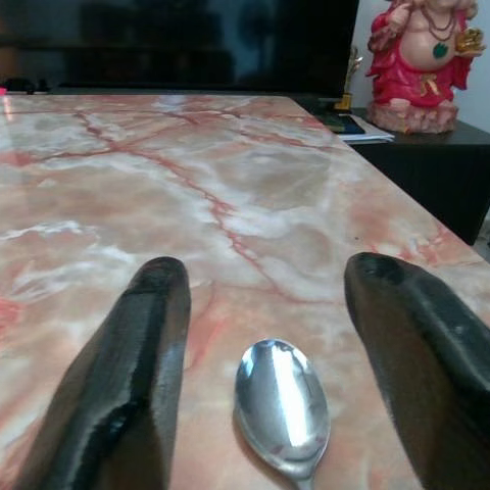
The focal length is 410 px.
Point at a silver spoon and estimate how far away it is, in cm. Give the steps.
Location: (281, 403)
Edges: (234, 414), (329, 414)
Apparent size = 329 − 234 = 95 px
Real size ≈ 3.9 cm
Distance from the camera = focal length × real size / apparent size = 410 × 3.9 / 95 = 16.8 cm
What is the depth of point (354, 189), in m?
0.405
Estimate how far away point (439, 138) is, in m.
1.144
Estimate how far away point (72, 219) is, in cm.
32.9
